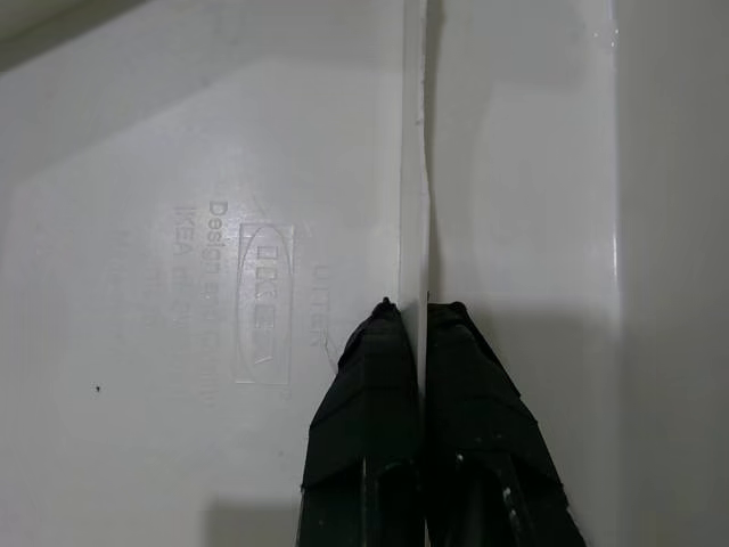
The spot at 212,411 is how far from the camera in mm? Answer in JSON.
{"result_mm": 109}

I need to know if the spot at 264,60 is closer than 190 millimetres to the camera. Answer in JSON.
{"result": true}

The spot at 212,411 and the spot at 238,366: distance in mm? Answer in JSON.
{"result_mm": 12}

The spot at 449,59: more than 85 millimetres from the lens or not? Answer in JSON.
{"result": true}

